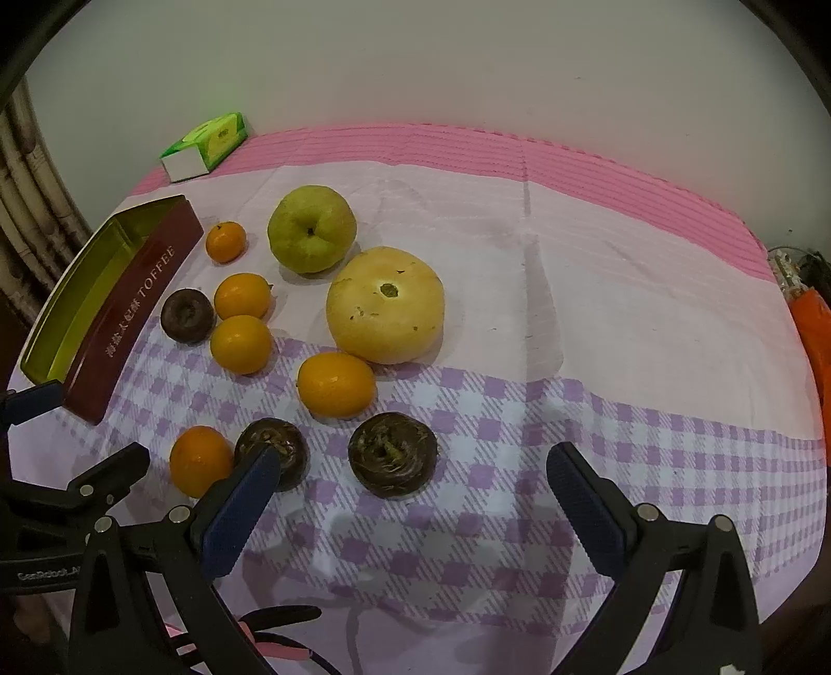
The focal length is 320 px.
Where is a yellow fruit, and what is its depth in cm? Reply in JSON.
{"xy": [385, 301], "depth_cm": 15.8}
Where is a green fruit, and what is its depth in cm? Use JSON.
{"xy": [312, 228], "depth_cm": 20.0}
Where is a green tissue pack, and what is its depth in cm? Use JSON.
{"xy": [195, 156], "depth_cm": 32.9}
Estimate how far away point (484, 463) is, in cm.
15.9
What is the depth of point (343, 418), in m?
0.160
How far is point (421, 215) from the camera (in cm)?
26.3
